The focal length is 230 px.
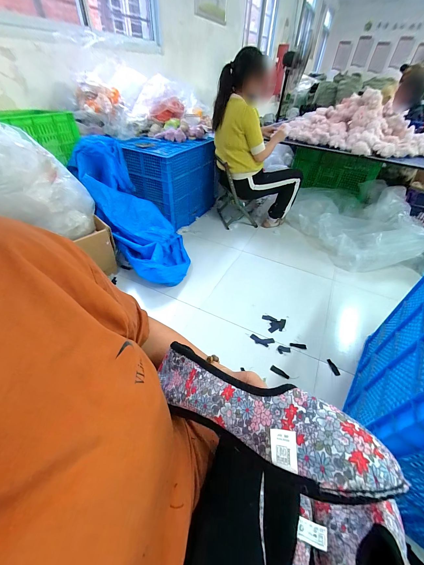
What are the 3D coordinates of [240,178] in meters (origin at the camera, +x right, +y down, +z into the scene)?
(0.181, -0.667, 1.474)

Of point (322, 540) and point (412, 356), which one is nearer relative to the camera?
point (322, 540)

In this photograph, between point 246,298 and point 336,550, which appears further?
point 246,298

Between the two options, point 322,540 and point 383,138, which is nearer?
point 322,540

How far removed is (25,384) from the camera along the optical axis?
155 millimetres

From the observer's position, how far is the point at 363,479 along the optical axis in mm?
164

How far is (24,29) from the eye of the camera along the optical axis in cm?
173.1

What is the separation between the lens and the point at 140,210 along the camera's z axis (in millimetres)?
1396

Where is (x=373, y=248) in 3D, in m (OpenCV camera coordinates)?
(0.995, -0.212, 1.407)

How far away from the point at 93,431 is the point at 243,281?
1.239 m

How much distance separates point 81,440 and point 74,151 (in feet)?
5.575

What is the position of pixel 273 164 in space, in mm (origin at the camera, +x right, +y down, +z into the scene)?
(692, -1326, 2590)

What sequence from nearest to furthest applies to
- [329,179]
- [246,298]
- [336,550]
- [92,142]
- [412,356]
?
[336,550], [412,356], [246,298], [92,142], [329,179]

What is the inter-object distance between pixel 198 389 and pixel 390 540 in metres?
0.247

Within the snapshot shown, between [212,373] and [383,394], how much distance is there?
0.614 m

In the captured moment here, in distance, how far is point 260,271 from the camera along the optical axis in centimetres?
143.2

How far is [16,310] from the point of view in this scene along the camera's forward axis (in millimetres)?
164

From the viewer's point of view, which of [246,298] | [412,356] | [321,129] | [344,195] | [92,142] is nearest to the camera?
[412,356]

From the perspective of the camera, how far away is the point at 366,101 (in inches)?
59.45

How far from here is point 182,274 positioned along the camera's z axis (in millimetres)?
1288

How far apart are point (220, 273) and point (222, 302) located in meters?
0.341

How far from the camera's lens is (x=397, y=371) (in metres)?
0.613

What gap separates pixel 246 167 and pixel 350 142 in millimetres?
737
